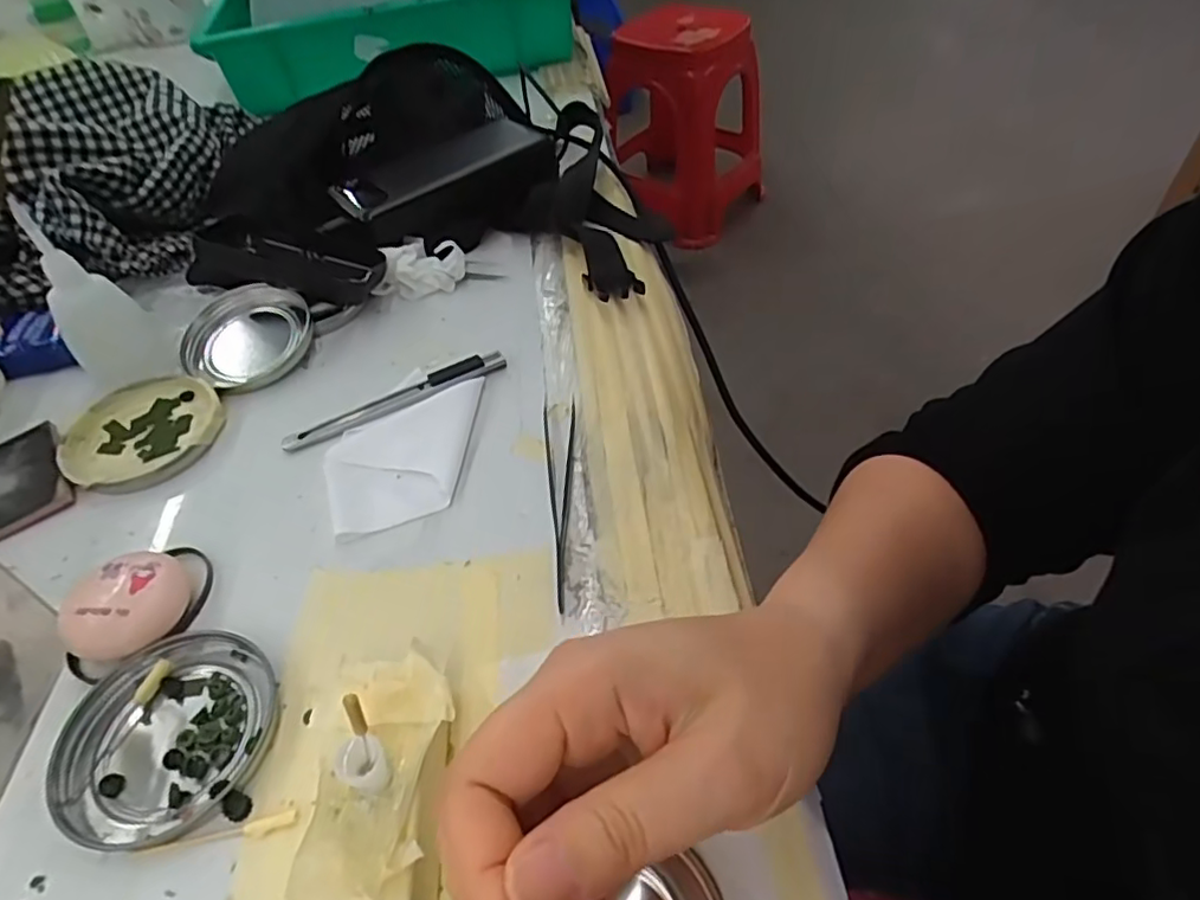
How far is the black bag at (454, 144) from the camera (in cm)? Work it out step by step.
Edges: (217, 174), (671, 235)
True size ≈ 32.8 cm
Apparent size = sqrt((671 - 217)^2 + (235 - 174)^2) = 458 px
Focal length ≈ 690 px
Distance from the camera = focal length * true size / apparent size = 690 * 32.8 / 458 = 49.4 cm
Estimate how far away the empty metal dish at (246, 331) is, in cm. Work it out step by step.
Edges: (181, 339), (312, 339)
True size ≈ 7.9 cm
Apparent size = 312 - 181 = 131 px
Distance from the camera = focal length * true size / apparent size = 690 * 7.9 / 131 = 41.6 cm
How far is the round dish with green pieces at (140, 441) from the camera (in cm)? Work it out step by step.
Edges: (59, 468), (222, 403)
True size ≈ 9.6 cm
Apparent size = sqrt((222 - 59)^2 + (468 - 403)^2) = 175 px
Distance from the camera = focal length * true size / apparent size = 690 * 9.6 / 175 = 37.9 cm
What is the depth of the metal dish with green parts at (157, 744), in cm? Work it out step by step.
Edges: (62, 834), (259, 648)
True size ≈ 10.4 cm
Apparent size = sqrt((259 - 62)^2 + (834 - 648)^2) = 271 px
Distance from the camera = focal length * true size / apparent size = 690 * 10.4 / 271 = 26.5 cm
